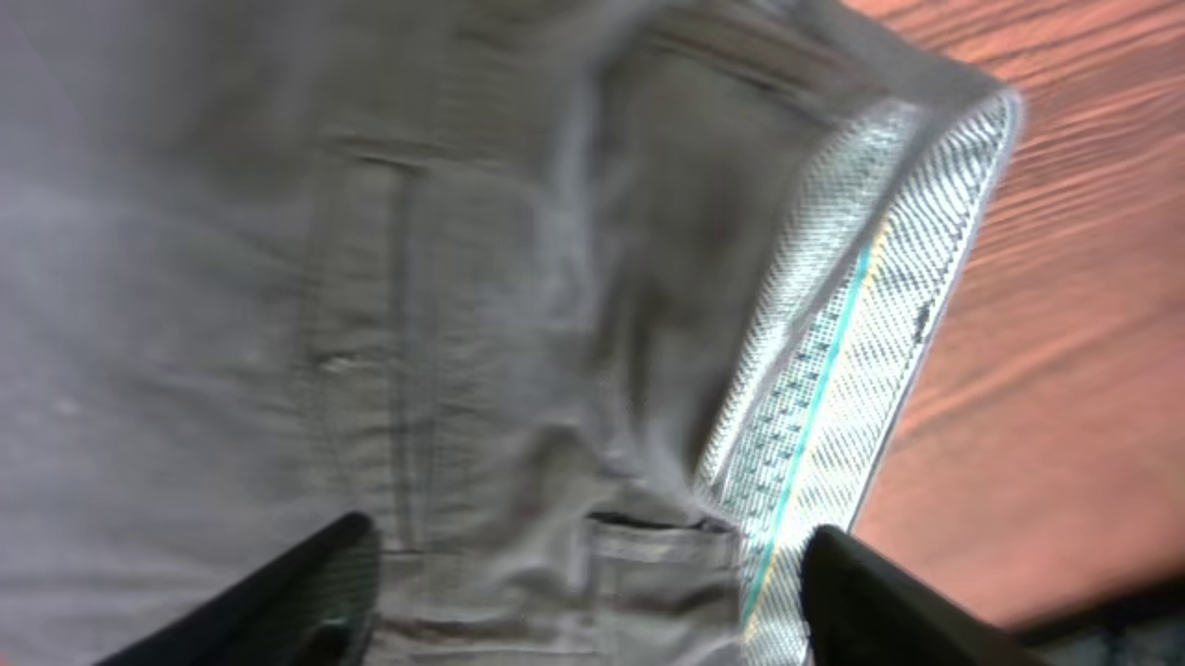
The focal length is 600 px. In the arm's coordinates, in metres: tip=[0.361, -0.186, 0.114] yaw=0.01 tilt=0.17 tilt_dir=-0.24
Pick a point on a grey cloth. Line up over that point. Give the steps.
Grey cloth: at (404, 228)
Going straight down, the gripper lands at: (535, 267)
Offset right in the image ≈ -0.040 m
Offset up in the image ≈ 0.013 m
Image right, in the arm's axes = (cos(yaw), sin(yaw)) = (cos(0.01), sin(0.01)) = (1.000, 0.010)
Image up, in the arm's axes = (-sin(yaw), cos(yaw)) = (-0.010, 1.000)
Move = offset right × image right + offset up × image up = -0.040 × (1.000, 0.010) + 0.013 × (-0.010, 1.000) = (-0.040, 0.013) m
Target = tip + move = (0.361, -0.186) + (-0.040, 0.013) = (0.321, -0.173) m
Length of the move = √((-0.040)² + 0.013²) = 0.042 m
Lined up already (within 0.02 m)? 0.042 ≥ 0.02, so no
